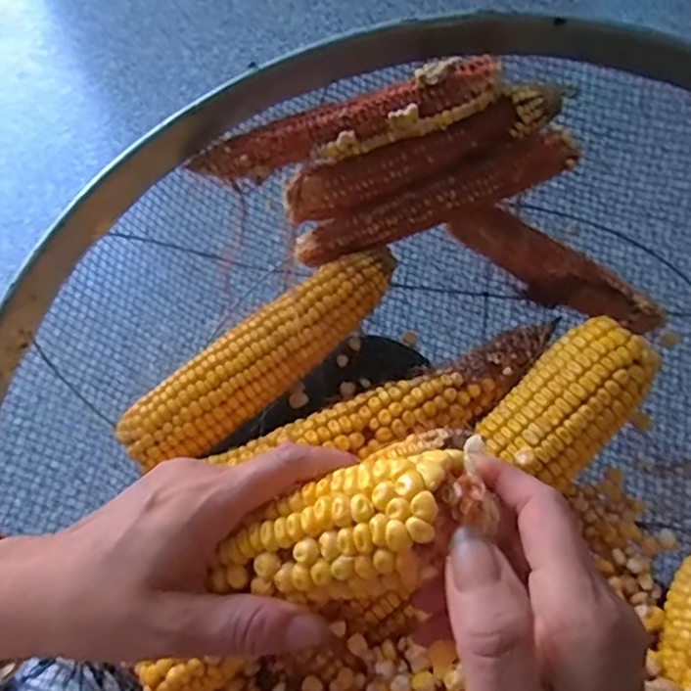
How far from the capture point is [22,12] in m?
1.037

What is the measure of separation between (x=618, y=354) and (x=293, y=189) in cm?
20.7

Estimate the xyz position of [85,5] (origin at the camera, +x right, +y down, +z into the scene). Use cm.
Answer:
(-44.0, -57.6, 105.1)

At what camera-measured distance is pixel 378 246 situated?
15.15 inches

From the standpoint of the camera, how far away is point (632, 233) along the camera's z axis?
0.380m

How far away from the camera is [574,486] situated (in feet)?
1.161

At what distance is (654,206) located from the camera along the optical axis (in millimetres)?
371

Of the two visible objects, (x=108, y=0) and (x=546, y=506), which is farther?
(x=108, y=0)

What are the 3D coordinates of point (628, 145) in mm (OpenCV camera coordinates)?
(166, -118, 364)

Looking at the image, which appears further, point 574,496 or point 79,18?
point 79,18

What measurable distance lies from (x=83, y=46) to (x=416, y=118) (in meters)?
0.902

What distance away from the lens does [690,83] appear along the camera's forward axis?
33.0 centimetres

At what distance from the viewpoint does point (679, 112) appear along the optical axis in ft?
1.147

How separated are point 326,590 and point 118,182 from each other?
0.252 metres

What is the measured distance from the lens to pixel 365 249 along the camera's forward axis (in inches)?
15.18

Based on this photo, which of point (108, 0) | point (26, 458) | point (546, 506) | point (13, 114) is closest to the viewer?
point (546, 506)

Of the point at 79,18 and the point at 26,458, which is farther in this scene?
the point at 79,18

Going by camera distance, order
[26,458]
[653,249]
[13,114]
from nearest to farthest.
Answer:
[26,458] < [653,249] < [13,114]

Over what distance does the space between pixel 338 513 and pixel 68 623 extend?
0.333 feet

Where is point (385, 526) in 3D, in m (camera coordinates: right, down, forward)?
(0.014, 0.063, 0.217)

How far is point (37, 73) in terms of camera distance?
3.268ft

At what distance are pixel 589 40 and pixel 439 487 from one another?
0.265 meters

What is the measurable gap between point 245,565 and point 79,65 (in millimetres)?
1013
